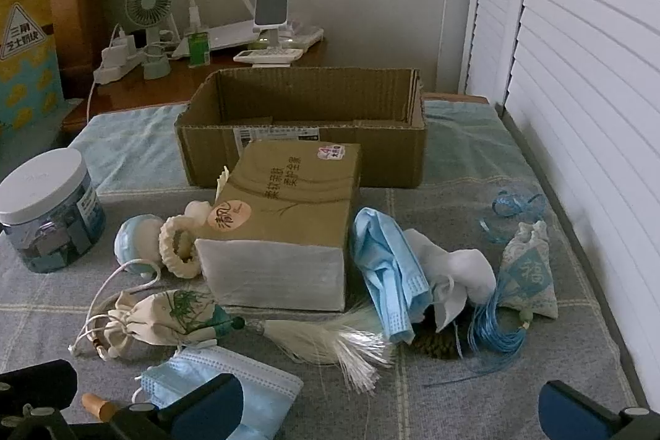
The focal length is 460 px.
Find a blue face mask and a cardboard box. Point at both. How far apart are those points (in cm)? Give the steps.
Blue face mask: pixel (382, 254), depth ≈ 28.3 cm
Cardboard box: pixel (272, 239), depth ≈ 27.0 cm
Gap across the image ≈ 6.6 cm
Depth gap = 28.3 − 27.0 = 1.3 cm
Straight-line distance = √(gap across the image² + depth gap²) = √(6.6² + 1.3²) = 6.7 cm
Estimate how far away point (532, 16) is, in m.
0.475
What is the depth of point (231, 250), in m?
0.272
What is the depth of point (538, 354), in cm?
28.8
